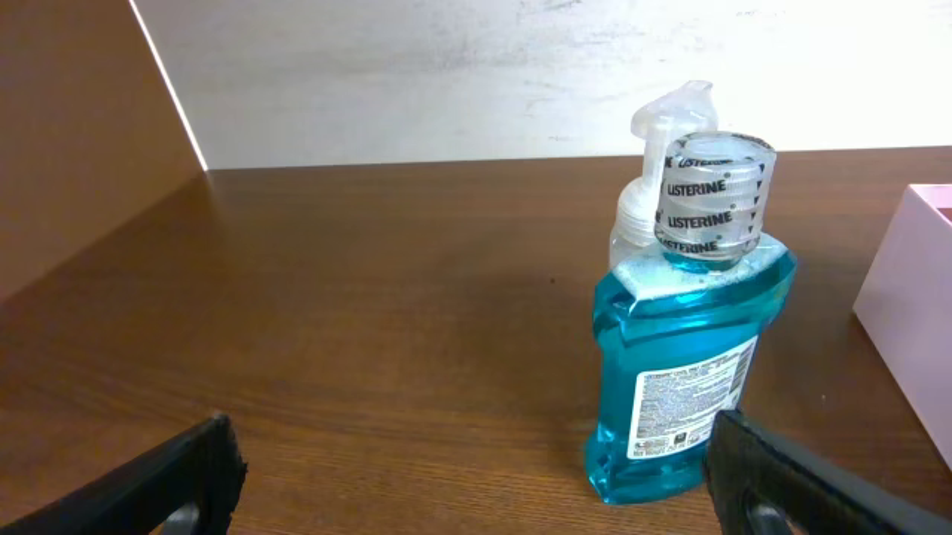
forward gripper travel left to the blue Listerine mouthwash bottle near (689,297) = 2.7 inches
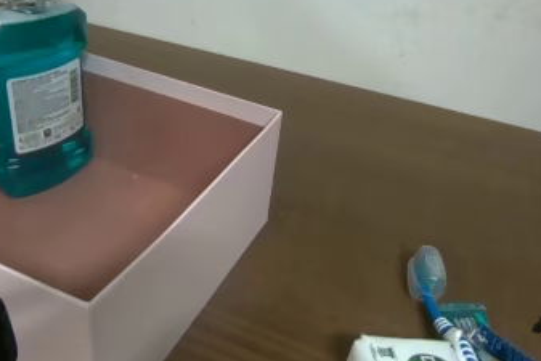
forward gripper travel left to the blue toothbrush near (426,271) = 7.6 inches
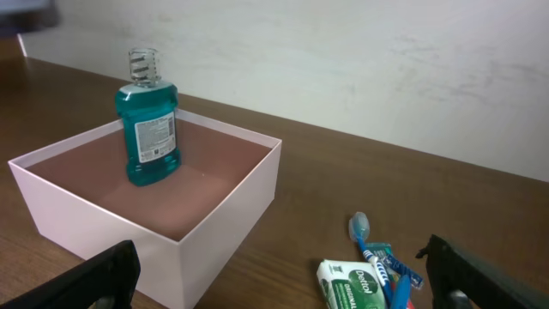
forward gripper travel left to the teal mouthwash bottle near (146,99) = 9.8 inches
